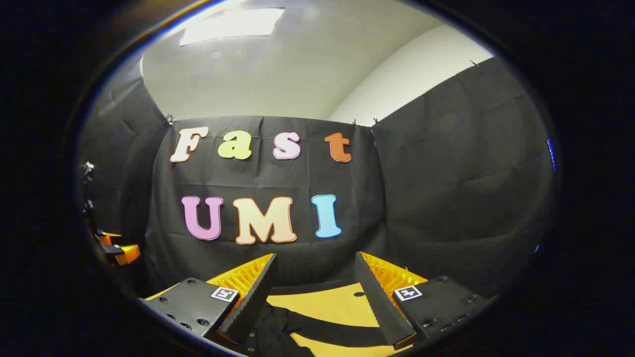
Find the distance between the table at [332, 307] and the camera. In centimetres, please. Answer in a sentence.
The depth of the table at [332, 307] is 53.8 centimetres.
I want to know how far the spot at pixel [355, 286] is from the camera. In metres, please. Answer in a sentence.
From the lens, the spot at pixel [355, 286] is about 0.733 metres away.
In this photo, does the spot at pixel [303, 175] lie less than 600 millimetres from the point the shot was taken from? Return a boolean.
false
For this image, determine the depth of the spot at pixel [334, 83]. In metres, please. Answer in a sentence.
The distance from the camera to the spot at pixel [334, 83] is 2.059 metres.
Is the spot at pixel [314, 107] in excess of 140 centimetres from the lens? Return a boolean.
true
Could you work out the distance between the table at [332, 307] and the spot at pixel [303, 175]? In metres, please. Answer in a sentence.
The actual distance between the table at [332, 307] and the spot at pixel [303, 175] is close to 0.865 metres.
